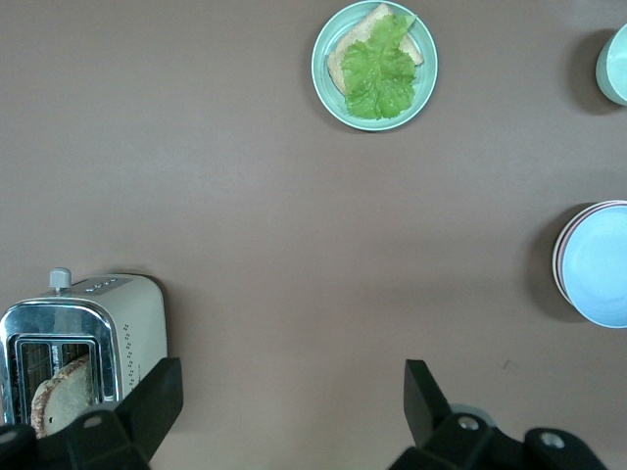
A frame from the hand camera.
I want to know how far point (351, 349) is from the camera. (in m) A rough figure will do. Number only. 0.67
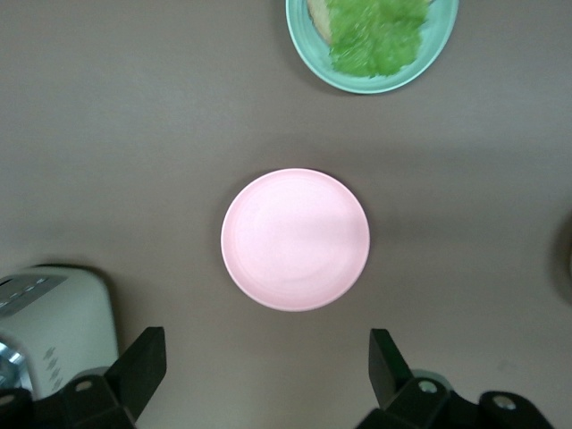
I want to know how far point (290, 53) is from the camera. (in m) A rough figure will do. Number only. 0.43
